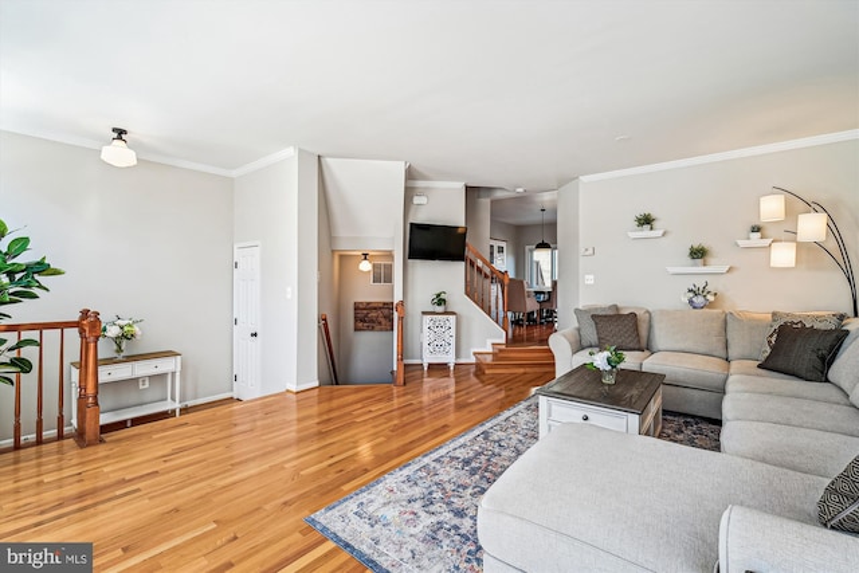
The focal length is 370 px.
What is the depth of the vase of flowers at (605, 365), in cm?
279.3
